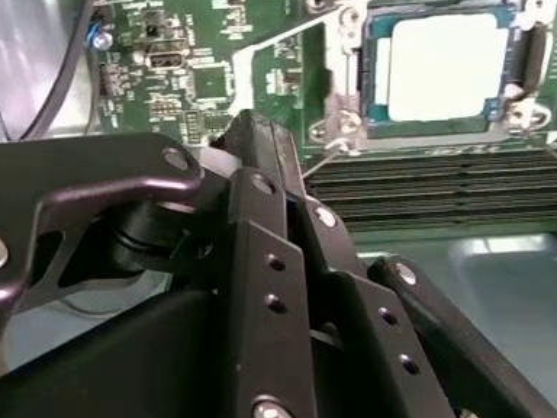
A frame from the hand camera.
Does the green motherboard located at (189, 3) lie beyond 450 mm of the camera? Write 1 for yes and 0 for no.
0
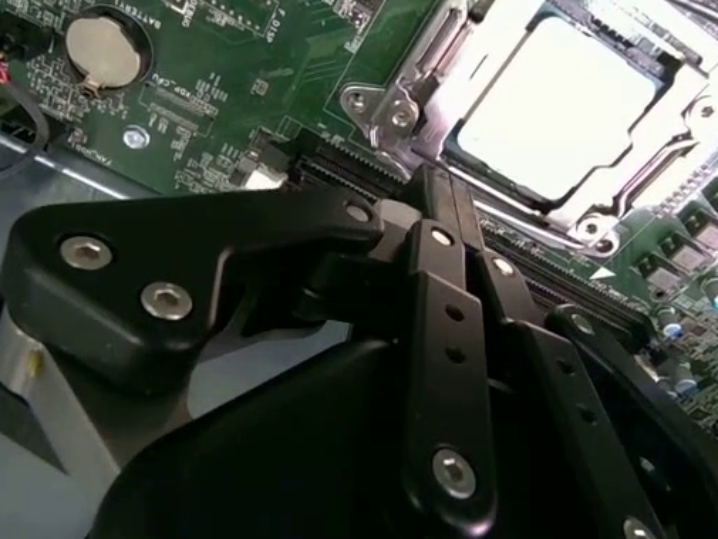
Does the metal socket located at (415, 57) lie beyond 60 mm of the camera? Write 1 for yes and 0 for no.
1
